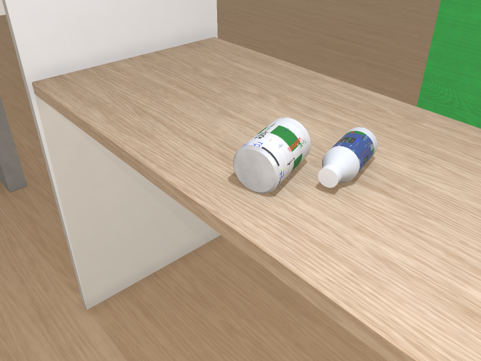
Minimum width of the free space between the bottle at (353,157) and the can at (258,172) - 26 mm
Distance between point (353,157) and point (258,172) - 135 mm
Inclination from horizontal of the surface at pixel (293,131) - 31 deg
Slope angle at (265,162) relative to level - 90 deg
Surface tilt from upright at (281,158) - 33 deg
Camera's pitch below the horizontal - 33 deg
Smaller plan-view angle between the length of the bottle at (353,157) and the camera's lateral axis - 56 deg
